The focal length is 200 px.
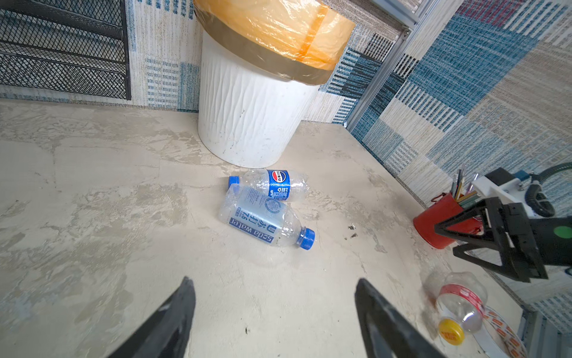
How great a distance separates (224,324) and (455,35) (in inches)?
34.62

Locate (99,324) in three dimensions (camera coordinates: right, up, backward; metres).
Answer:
(-0.181, -0.147, -0.207)

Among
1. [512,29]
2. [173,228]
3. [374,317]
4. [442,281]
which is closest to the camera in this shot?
[374,317]

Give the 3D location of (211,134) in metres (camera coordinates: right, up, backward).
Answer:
(-0.130, 0.075, -0.413)

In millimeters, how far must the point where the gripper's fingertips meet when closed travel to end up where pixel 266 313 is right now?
217

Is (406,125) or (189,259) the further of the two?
(406,125)

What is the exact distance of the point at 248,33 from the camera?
0.266 metres

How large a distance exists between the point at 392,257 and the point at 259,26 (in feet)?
1.561

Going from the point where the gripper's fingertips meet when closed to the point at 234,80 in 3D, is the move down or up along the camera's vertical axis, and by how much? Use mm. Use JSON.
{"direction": "up", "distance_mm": 191}

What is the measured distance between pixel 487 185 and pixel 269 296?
0.395 metres

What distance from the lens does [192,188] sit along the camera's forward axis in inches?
14.24

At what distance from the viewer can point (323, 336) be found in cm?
27.7

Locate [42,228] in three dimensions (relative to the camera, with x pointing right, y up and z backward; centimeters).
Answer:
(-28.2, -6.3, -24.2)

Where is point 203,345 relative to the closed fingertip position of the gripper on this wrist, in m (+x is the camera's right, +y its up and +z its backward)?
(-0.079, -0.131, -0.131)

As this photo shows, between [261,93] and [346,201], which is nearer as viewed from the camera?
[261,93]

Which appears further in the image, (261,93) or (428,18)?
(428,18)

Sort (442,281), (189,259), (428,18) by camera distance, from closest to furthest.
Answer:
(189,259) → (442,281) → (428,18)

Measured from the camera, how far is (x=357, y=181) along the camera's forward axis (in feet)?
1.944

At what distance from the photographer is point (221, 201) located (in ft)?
1.197

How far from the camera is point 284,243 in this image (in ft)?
1.064

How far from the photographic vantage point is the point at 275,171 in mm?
386

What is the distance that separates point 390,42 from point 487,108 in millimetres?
348

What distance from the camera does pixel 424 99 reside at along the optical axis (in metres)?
0.663

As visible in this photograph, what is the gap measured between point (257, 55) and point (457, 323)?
51.1cm

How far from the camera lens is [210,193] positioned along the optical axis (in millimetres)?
368

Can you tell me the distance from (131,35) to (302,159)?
44.9 centimetres

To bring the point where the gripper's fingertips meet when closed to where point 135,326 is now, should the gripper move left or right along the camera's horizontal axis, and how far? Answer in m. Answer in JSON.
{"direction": "left", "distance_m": 0.148}
